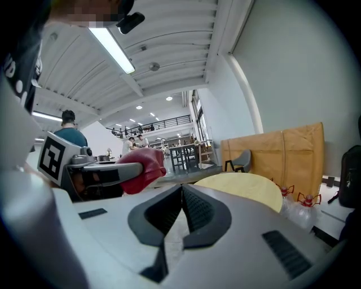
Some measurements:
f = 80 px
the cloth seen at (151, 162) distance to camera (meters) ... 0.15
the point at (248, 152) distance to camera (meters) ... 1.07
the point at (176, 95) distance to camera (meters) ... 4.01
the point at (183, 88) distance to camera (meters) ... 2.21
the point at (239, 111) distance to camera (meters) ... 1.23
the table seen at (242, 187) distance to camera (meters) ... 0.44
